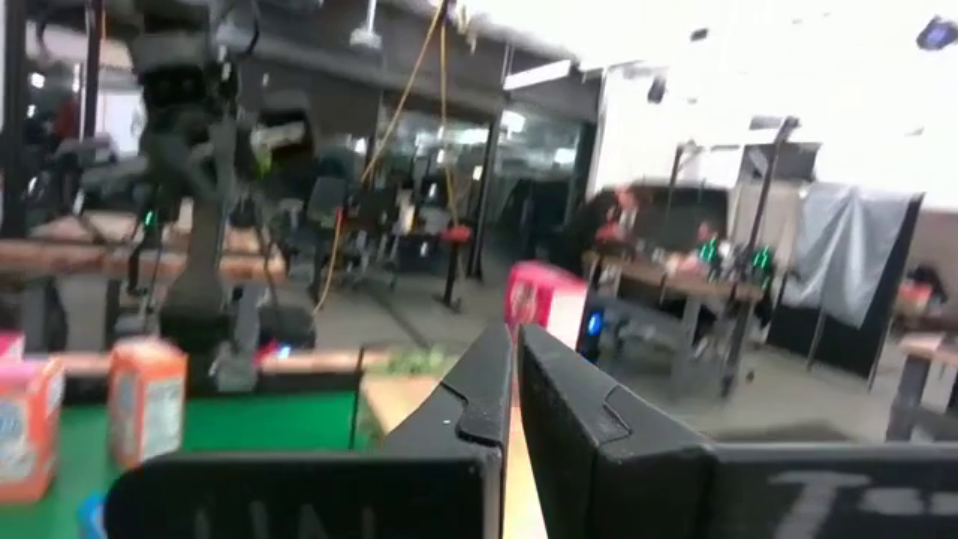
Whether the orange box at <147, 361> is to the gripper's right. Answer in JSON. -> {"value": false}
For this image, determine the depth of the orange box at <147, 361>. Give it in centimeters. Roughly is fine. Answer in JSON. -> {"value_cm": 41}
